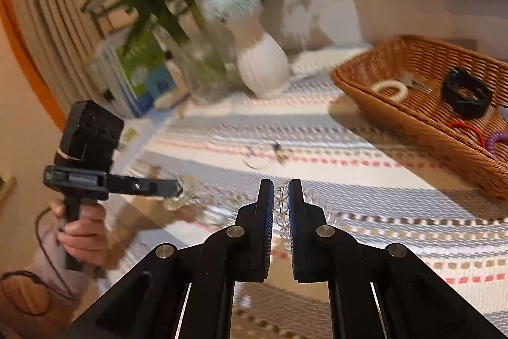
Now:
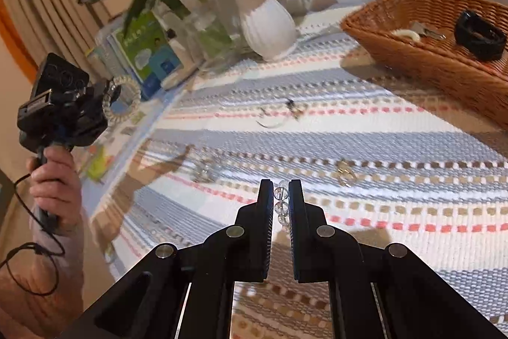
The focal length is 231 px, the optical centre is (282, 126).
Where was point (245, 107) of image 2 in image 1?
[233, 144]
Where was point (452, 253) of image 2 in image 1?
hidden
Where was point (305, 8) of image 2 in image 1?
[301, 46]
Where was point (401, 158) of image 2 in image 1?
[374, 212]
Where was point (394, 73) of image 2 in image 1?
[377, 125]
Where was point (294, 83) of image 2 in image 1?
[282, 125]
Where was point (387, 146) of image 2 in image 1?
[362, 199]
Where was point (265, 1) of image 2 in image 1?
[261, 39]
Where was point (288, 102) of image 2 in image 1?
[274, 145]
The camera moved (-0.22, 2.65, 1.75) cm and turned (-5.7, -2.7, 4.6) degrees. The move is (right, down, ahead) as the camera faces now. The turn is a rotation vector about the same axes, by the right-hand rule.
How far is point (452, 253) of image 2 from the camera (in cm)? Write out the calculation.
In image 1: hidden, so can't triangulate
Estimated depth ≈ 10.7 cm
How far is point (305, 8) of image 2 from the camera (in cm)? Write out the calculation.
In image 1: (301, 46)
Lens distortion: too large to triangulate
Estimated depth ≈ 45.8 cm
